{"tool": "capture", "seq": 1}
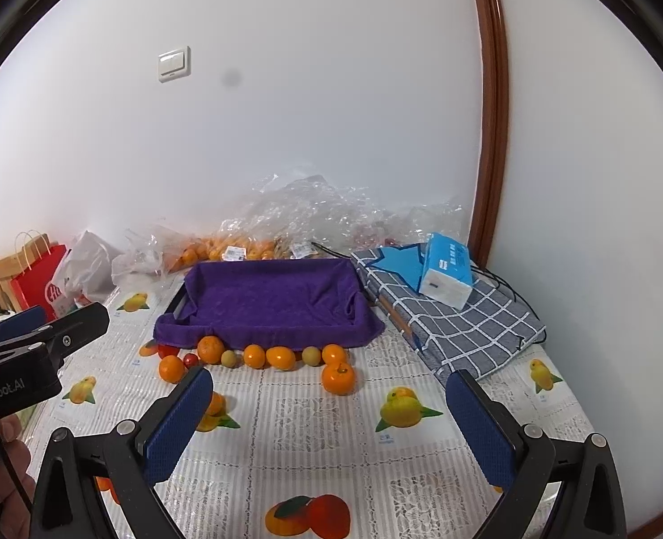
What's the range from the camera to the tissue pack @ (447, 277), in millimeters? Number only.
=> 429
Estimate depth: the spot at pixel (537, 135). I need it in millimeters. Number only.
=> 436
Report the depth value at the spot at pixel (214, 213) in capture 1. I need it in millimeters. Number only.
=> 665
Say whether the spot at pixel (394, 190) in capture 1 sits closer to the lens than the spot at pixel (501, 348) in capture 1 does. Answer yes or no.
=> no
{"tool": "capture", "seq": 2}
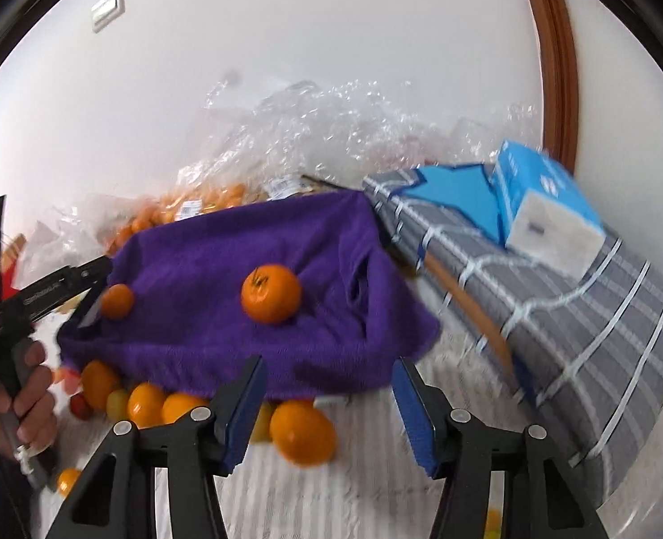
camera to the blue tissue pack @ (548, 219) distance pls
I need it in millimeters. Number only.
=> 158
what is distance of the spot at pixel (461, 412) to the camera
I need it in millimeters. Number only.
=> 71
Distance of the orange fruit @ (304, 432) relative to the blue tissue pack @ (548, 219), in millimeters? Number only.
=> 216
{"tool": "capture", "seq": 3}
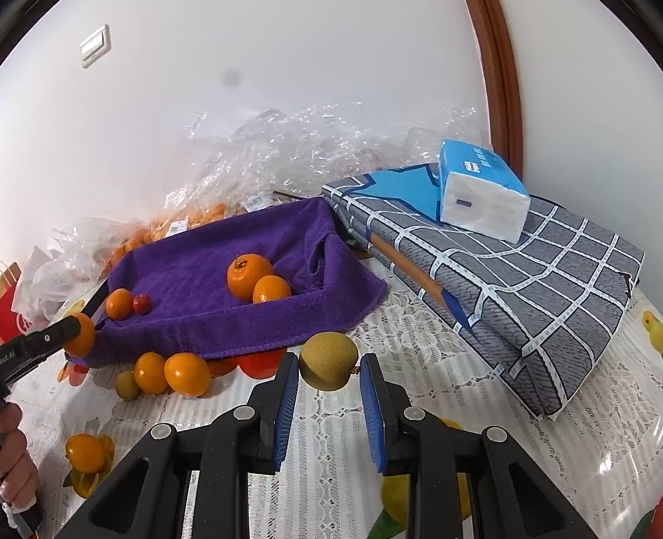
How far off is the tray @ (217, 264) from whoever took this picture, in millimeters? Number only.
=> 322
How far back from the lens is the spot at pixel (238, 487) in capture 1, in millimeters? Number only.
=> 207
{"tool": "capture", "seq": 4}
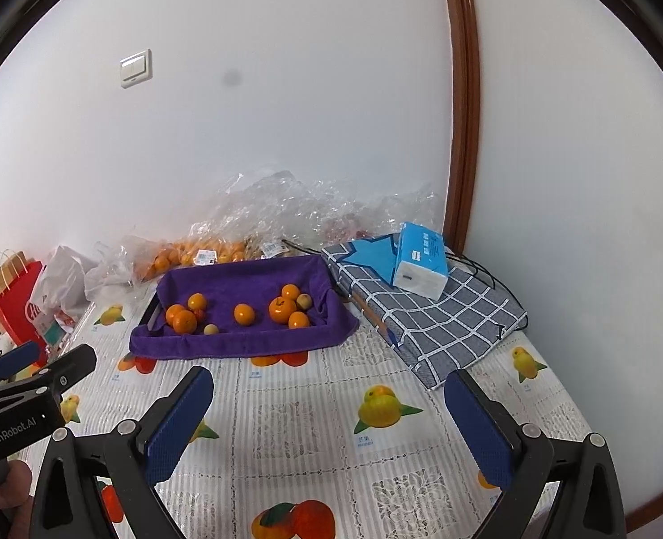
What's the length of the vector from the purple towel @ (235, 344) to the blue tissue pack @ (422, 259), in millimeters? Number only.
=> 322
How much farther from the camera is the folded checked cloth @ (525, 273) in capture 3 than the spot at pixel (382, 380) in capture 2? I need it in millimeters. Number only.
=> 39
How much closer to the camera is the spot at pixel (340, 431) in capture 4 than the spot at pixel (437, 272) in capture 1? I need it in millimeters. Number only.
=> 158
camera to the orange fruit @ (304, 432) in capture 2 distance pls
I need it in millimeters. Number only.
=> 111
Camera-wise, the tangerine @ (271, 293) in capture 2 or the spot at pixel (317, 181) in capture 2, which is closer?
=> tangerine @ (271, 293) in capture 2
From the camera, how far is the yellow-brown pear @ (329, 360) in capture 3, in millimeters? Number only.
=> 109
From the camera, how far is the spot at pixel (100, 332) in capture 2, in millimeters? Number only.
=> 214
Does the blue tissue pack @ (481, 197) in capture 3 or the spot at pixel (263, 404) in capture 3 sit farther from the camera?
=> blue tissue pack @ (481, 197) in capture 3
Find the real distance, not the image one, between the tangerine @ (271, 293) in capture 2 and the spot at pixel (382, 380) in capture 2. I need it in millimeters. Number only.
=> 90
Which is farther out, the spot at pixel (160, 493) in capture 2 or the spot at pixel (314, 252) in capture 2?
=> spot at pixel (314, 252) in capture 2
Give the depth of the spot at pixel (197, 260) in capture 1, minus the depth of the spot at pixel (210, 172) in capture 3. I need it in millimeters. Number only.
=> 169
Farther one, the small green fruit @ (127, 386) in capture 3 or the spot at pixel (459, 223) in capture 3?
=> spot at pixel (459, 223) in capture 3
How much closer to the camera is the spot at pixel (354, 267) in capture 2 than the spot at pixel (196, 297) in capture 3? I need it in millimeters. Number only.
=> 75
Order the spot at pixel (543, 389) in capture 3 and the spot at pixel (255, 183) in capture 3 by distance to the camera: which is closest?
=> spot at pixel (543, 389) in capture 3
